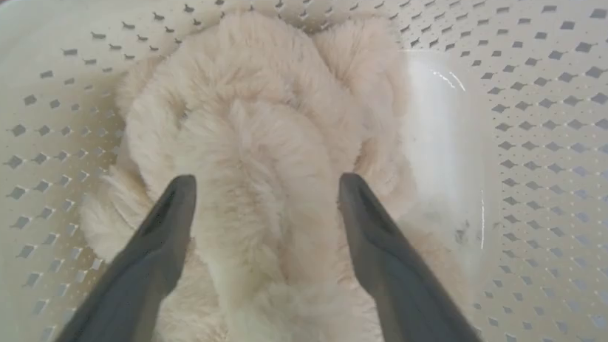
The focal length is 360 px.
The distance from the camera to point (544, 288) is 0.23 m.
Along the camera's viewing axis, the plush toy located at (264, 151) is 0.13 m out.
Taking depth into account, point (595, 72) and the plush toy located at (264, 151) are 0.17 m apart.
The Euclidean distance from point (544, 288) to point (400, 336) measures 0.21 m.
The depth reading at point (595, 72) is 0.18 m.
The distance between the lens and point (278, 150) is 0.13 m.
